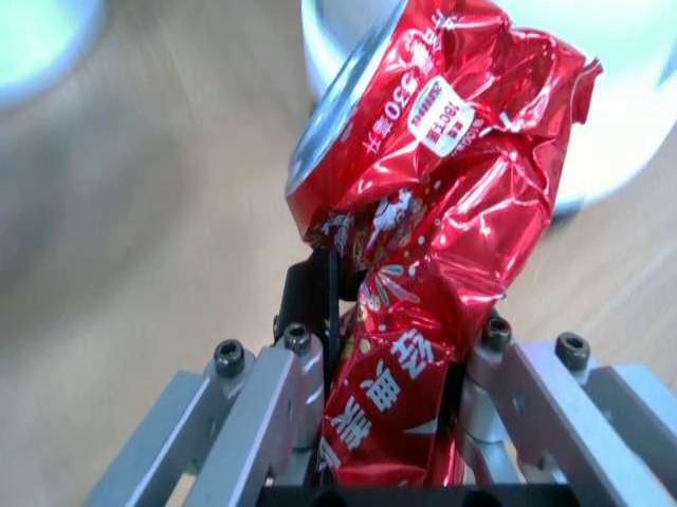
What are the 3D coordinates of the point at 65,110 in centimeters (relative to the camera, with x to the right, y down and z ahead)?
(-39.7, -16.0, 49.6)

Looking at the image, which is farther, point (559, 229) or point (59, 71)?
point (59, 71)

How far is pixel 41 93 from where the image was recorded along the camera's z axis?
518mm

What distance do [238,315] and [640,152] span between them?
0.369 meters

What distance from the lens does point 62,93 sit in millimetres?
513

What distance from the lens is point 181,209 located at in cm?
40.2

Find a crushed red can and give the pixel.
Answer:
(434, 221)

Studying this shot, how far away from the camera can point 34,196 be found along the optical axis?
432 millimetres

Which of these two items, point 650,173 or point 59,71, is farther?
point 59,71

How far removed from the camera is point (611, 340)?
30.0cm

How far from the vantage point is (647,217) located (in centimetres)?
34.6

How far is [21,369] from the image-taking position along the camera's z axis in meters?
0.338

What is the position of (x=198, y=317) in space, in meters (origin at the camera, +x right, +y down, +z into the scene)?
(-0.138, 0.048, 0.344)

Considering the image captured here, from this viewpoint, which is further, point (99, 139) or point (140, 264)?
point (99, 139)

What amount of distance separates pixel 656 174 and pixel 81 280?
2.105ft

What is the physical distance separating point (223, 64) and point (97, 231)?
9.78 inches

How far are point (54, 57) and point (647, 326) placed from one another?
2.620ft

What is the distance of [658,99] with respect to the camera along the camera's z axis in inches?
9.91
